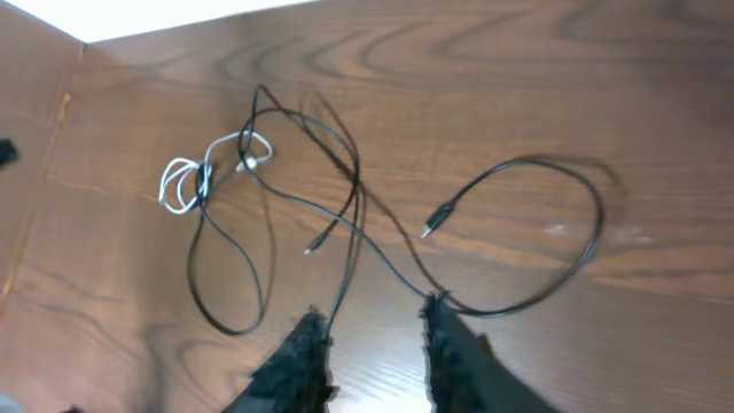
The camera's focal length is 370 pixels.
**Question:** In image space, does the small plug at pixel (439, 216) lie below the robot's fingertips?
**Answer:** no

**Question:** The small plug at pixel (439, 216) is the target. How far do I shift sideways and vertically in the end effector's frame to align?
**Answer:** 8.3 centimeters right / 11.3 centimeters down

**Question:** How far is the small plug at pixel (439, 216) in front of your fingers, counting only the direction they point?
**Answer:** 30.1 centimeters

